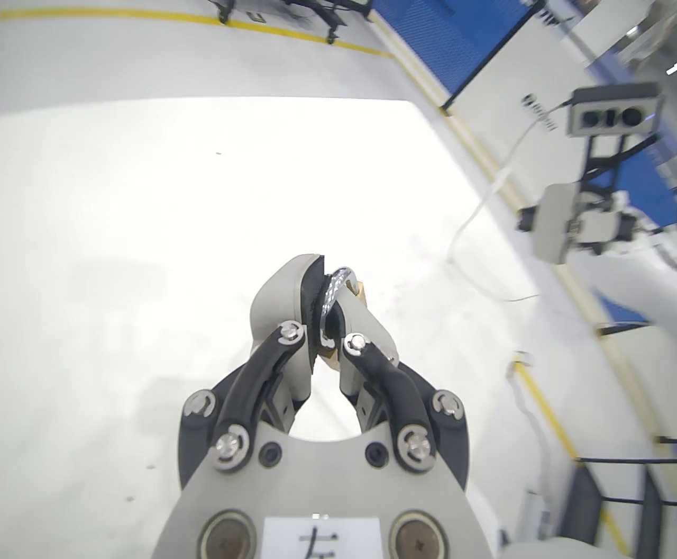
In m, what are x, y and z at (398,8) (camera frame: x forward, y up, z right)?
(2.508, 2.921, 0.747)

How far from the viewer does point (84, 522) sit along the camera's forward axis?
14.6 cm

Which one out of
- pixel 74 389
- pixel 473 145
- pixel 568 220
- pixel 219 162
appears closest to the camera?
pixel 74 389

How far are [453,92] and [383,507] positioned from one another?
348.3 centimetres

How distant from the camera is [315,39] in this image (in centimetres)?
199.2

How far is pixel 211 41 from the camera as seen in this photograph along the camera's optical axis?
1.428m

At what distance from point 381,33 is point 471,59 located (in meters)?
1.107

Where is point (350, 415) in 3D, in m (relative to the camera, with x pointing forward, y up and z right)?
(0.267, -0.144, 0.023)

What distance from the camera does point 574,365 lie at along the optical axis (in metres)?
2.122

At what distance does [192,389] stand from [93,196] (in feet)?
0.636

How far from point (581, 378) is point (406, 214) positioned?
9.520ft

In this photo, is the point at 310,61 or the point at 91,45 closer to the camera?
the point at 91,45

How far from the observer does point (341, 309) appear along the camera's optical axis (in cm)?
10.6

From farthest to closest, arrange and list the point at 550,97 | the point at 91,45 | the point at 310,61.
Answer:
the point at 550,97 > the point at 310,61 > the point at 91,45

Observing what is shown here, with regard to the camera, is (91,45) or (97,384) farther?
(91,45)

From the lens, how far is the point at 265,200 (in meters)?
0.308

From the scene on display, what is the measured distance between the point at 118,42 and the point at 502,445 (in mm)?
2966

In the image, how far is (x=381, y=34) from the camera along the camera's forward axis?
8.928 ft

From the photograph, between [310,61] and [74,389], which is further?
[310,61]

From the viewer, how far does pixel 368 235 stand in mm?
376

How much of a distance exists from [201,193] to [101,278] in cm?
12.6

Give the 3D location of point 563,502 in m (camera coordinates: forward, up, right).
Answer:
(1.445, -1.448, 1.526)

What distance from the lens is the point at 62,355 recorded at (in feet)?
0.564
